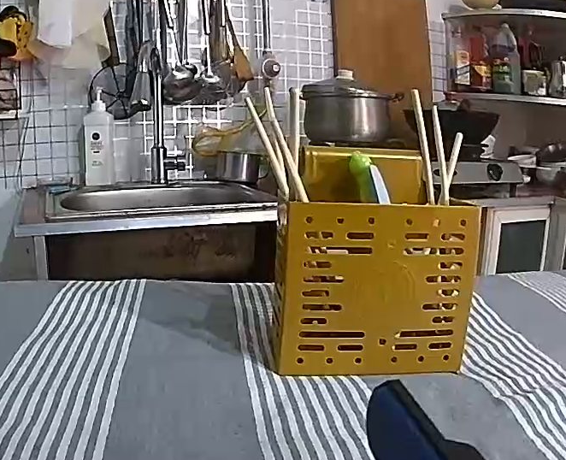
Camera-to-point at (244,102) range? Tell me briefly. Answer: About 1590mm.
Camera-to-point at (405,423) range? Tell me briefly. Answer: About 99mm.
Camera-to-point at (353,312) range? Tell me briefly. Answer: About 381mm.
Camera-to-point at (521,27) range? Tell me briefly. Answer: About 1848mm.
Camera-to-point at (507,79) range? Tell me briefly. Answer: About 1864mm.
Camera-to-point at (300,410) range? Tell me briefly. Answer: About 334mm.
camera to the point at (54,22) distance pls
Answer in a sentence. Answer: I'd estimate 1190mm.
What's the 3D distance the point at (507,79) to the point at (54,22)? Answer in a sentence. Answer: My estimate is 1606mm.
